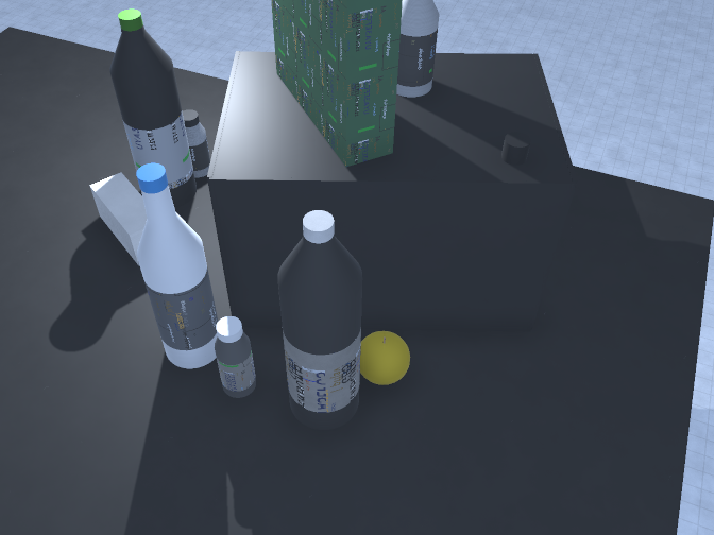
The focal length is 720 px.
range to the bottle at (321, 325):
73.8 centimetres
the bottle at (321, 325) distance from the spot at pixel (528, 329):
37.4 centimetres
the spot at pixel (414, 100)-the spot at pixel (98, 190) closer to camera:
The spot at pixel (414, 100)
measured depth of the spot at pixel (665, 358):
97.1 centimetres
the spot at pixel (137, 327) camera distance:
99.3 centimetres
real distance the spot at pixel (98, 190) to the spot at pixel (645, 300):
82.1 centimetres
